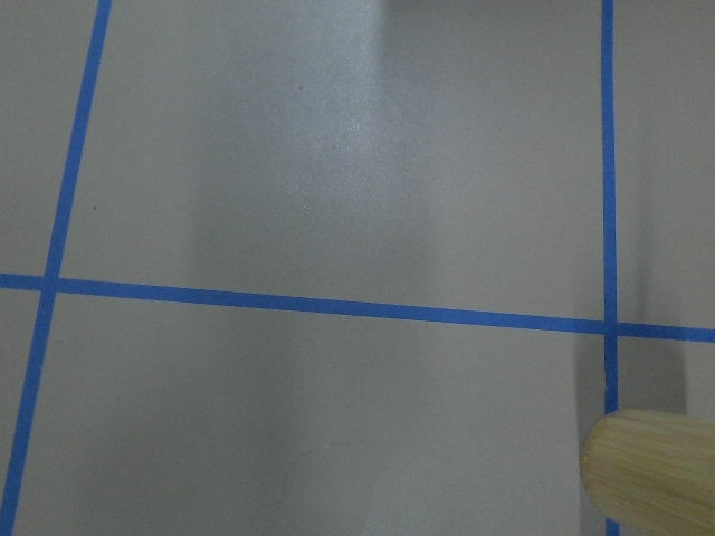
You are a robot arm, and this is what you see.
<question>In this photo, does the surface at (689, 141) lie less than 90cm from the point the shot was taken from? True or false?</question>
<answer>True</answer>
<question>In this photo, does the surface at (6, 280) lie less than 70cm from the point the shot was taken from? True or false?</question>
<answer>True</answer>
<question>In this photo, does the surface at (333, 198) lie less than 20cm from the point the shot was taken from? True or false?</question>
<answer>False</answer>
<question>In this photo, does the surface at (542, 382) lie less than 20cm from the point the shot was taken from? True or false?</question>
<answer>False</answer>
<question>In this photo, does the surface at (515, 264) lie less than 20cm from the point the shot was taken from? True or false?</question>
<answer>False</answer>
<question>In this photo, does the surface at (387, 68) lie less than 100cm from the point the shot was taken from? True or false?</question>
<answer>True</answer>
